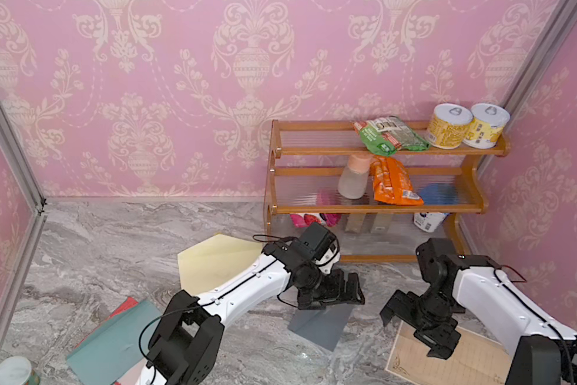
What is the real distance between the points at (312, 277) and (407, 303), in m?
0.18
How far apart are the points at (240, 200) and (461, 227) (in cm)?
62.9
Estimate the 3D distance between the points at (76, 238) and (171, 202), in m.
0.28
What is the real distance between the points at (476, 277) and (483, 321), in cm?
6.4
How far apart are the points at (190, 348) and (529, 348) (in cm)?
41.3
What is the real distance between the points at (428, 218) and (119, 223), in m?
0.80
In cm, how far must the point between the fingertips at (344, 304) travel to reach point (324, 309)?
4.8
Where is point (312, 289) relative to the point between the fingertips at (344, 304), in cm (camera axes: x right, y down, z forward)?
-8.9, -4.4, -9.6
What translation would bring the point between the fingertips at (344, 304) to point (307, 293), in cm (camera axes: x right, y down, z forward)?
-10.0, -3.5, -9.0
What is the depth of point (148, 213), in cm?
120.3
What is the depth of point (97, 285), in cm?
105.4
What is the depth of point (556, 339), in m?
0.48
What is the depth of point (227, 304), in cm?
65.9
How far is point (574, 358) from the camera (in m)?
0.49
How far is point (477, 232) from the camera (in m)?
1.17
